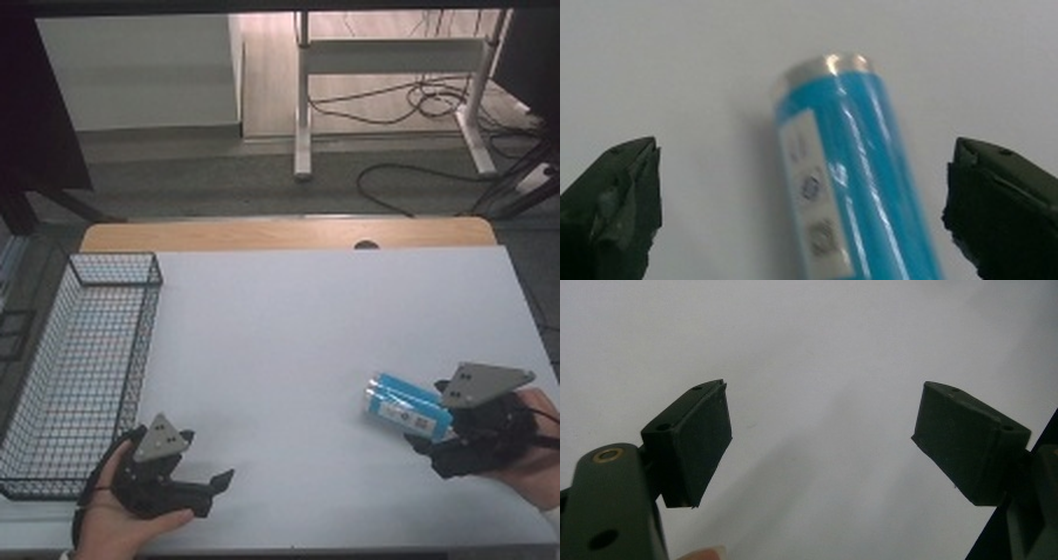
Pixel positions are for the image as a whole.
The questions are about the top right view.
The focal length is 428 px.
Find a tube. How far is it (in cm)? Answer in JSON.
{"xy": [847, 220], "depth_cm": 17.9}
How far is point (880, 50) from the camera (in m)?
0.29
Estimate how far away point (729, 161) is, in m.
0.24
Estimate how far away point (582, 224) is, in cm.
6.5
